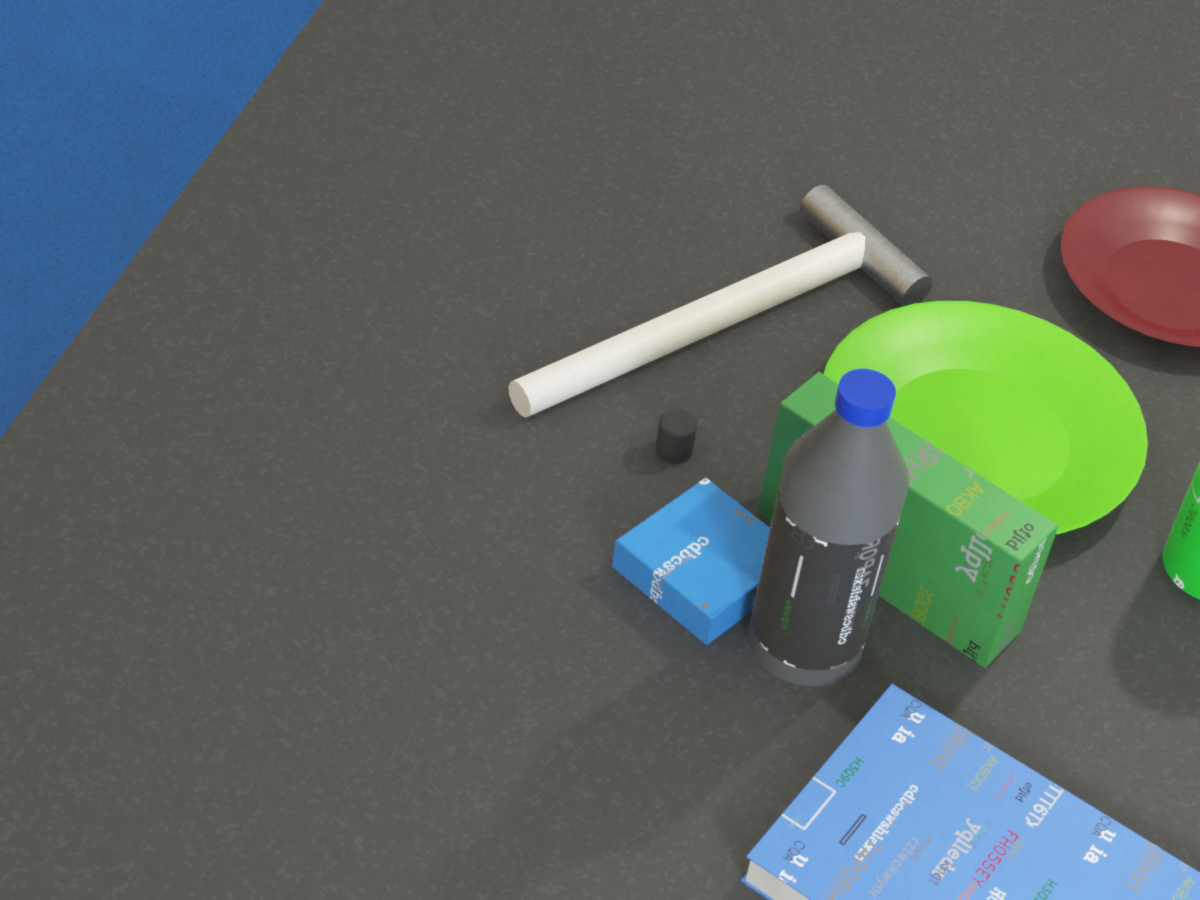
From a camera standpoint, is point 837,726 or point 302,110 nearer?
point 837,726

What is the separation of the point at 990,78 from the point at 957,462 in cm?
52.0

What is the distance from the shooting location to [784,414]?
1.278 meters

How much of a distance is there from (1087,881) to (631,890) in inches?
9.49

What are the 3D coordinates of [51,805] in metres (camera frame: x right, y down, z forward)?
(-0.292, 0.189, 1.160)

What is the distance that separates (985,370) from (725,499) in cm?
23.5

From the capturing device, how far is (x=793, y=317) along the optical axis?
1.470 metres

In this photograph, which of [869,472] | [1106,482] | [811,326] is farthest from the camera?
[811,326]

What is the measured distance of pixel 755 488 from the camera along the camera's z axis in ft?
4.461

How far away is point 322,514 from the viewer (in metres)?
1.315

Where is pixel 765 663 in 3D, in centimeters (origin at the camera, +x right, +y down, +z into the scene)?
(9.6, 12.3, 126.1)

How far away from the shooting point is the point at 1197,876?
1161 millimetres

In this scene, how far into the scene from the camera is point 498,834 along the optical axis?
1171mm

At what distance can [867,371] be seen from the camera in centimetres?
113.7

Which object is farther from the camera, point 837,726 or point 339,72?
point 339,72

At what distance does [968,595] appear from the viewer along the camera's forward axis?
1252mm

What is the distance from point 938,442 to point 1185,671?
0.708ft
